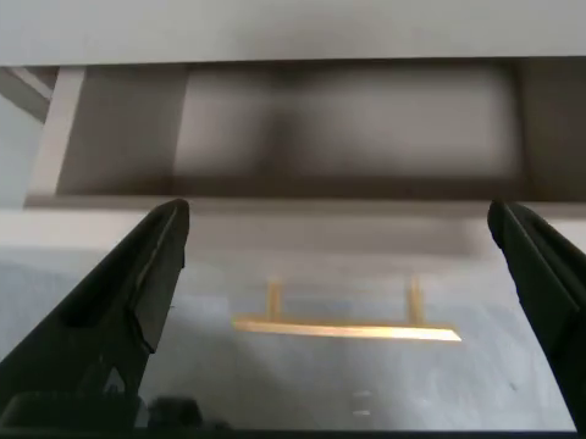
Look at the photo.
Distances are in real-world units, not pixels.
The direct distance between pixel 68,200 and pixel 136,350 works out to 196 mm.
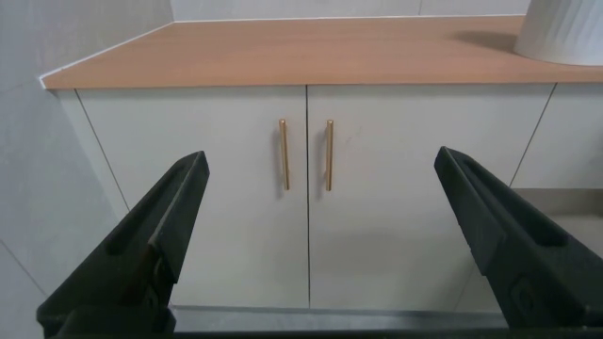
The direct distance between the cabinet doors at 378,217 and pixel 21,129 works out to 633 mm.
